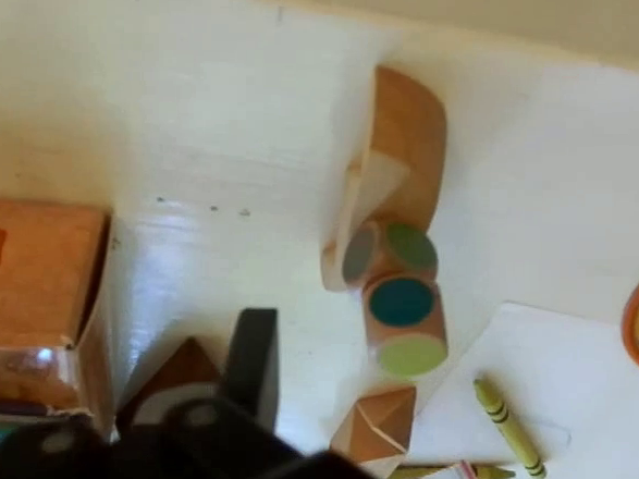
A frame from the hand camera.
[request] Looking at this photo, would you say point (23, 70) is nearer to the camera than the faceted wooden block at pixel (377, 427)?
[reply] Yes
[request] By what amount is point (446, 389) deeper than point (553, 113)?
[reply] Point (446, 389) is 9.2 centimetres farther back.
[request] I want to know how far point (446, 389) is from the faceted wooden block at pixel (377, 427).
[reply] 3.3 centimetres or so.
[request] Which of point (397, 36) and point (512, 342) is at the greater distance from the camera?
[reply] Farther: point (512, 342)
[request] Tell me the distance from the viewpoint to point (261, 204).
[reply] I'd estimate 24.0 centimetres.
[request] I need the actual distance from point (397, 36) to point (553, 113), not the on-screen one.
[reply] Just about 5.1 centimetres.
